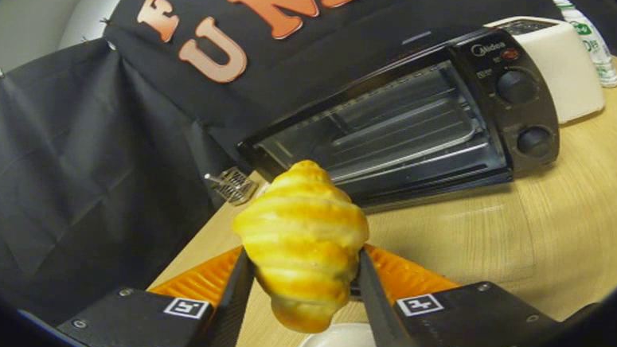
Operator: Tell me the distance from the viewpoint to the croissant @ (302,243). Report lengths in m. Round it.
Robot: Around 0.12 metres.
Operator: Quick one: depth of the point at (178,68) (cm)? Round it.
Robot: Around 109 centimetres.
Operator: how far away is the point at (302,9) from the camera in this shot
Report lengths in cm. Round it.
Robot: Around 72 centimetres.
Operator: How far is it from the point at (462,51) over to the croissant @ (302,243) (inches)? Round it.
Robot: Around 7 inches.
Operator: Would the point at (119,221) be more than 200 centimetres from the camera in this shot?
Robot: No.
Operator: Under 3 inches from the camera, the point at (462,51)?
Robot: No.
